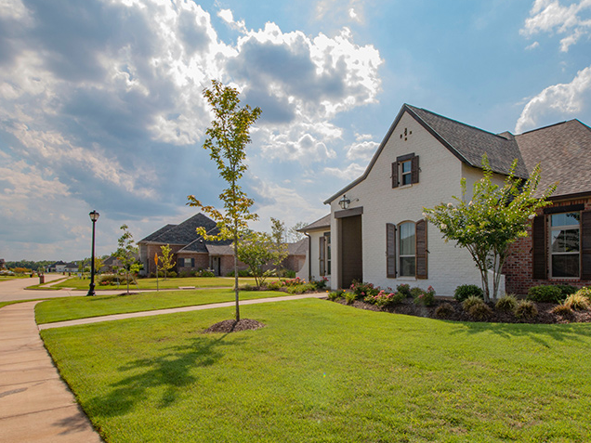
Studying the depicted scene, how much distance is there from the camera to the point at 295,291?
17.5 m

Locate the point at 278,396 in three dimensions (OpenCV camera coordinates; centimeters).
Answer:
(-18, 196, 397)

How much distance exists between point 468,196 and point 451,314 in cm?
432

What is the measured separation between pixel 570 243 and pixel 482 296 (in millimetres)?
3490

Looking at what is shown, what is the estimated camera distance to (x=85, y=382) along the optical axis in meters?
4.91

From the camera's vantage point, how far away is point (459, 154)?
1138 cm

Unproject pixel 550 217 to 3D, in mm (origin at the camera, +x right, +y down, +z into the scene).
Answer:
(8224, -115, 11032)

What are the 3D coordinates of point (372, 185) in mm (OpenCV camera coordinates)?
(3231, -1481, 14965)

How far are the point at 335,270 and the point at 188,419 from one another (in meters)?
13.4

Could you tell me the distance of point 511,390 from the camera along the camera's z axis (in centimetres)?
384

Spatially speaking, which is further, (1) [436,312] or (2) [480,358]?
(1) [436,312]

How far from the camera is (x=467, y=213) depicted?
959cm

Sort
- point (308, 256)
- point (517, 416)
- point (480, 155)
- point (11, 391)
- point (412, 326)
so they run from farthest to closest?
1. point (308, 256)
2. point (480, 155)
3. point (412, 326)
4. point (11, 391)
5. point (517, 416)

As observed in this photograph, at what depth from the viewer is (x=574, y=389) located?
3.78 m

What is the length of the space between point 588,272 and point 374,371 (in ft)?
30.3

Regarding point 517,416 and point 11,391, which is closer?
point 517,416

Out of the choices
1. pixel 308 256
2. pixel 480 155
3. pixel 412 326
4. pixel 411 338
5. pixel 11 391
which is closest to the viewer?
pixel 11 391

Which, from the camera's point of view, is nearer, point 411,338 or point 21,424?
point 21,424

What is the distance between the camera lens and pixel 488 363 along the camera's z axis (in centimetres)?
484

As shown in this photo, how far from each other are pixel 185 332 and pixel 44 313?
700 centimetres

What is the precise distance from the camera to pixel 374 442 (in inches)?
114

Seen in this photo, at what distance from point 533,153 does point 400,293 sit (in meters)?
8.66

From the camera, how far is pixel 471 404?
3539mm
